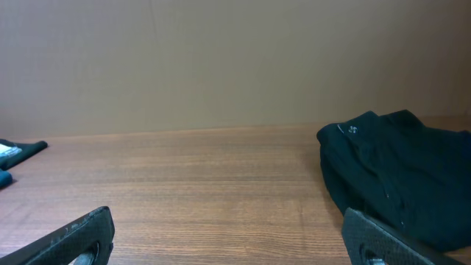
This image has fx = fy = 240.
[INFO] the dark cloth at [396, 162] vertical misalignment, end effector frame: down by 10.8 cm
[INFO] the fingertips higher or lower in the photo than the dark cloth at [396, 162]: lower
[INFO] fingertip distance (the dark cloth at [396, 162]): 33.5 cm
